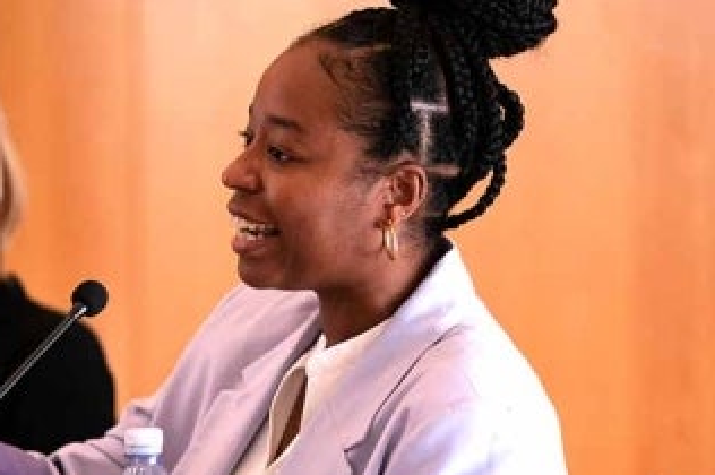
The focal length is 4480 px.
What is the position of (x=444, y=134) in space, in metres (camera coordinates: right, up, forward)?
(0.11, 0.12, 5.41)

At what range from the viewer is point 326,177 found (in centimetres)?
531

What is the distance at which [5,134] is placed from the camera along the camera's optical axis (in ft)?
25.8

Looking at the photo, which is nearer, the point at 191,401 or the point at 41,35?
the point at 191,401

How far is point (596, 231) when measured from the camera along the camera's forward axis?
9.37 m

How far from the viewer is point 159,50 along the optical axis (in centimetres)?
990

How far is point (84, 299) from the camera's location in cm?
477

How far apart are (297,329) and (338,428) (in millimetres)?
632

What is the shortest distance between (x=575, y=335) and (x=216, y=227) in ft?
3.10

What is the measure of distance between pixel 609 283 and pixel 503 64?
51 cm

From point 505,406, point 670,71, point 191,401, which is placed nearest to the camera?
point 505,406

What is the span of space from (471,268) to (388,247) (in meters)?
4.16

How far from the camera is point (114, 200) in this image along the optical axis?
392 inches

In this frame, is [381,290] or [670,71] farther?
[670,71]

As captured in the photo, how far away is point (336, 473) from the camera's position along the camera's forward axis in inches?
201

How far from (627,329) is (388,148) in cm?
403

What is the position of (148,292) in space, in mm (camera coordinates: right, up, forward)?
(-463, -123, 9909)

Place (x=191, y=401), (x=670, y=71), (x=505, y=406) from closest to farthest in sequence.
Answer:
(x=505, y=406), (x=191, y=401), (x=670, y=71)

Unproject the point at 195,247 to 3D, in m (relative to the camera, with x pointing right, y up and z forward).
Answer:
(-0.36, -0.02, 9.91)

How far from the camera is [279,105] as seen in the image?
5.35m

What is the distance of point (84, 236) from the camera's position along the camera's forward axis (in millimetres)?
9987

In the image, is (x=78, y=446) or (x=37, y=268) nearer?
(x=78, y=446)

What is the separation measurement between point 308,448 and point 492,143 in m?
0.47
